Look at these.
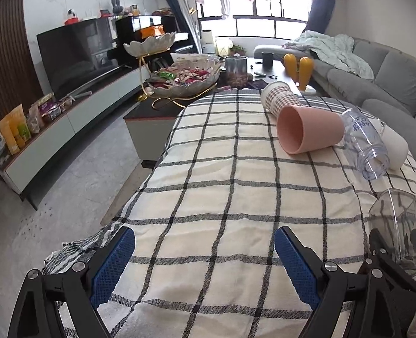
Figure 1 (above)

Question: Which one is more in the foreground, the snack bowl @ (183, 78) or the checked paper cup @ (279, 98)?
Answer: checked paper cup

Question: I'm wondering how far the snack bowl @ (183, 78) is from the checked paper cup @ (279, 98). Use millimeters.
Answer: 437

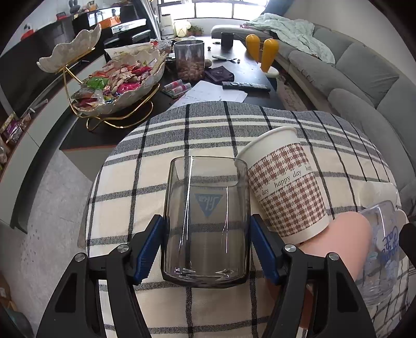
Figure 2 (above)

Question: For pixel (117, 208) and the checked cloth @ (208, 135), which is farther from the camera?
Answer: checked cloth @ (208, 135)

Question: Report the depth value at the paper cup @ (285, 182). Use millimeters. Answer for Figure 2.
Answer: 114

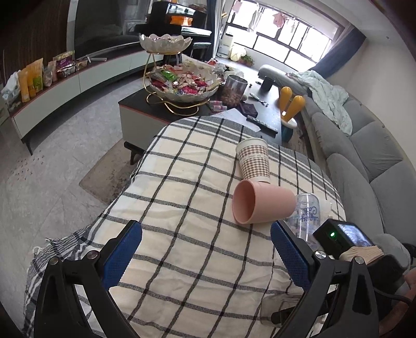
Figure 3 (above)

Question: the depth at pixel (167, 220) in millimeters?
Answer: 241

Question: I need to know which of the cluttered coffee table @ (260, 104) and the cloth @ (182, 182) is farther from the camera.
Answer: cluttered coffee table

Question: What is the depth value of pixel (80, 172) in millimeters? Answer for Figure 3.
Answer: 728

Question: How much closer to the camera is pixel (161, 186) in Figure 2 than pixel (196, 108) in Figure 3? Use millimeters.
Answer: 425

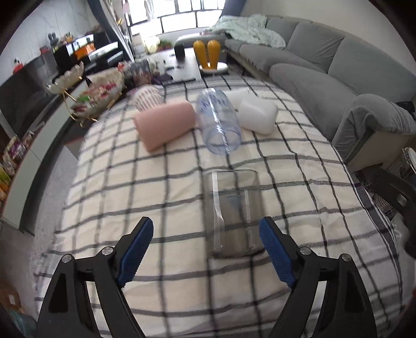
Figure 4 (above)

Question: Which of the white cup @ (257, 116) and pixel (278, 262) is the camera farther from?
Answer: white cup @ (257, 116)

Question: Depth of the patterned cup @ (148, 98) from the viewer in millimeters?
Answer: 298

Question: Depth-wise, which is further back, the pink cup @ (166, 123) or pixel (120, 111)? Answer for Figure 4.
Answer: pixel (120, 111)

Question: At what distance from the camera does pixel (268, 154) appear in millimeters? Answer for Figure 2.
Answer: 119

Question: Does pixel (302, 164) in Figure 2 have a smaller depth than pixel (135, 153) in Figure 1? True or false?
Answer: true

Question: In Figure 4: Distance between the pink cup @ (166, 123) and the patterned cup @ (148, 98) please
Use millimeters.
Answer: 108

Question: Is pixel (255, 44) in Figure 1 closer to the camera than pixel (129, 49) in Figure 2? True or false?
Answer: false

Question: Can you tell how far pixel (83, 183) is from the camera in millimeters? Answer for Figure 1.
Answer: 997

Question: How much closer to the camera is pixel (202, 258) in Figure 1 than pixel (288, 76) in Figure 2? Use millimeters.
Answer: 1096

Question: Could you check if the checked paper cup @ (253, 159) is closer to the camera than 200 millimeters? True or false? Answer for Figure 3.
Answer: false

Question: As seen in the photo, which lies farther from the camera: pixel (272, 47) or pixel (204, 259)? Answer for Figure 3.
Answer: pixel (272, 47)

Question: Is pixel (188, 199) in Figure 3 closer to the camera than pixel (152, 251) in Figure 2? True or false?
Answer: false

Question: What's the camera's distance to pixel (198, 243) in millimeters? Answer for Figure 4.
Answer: 189

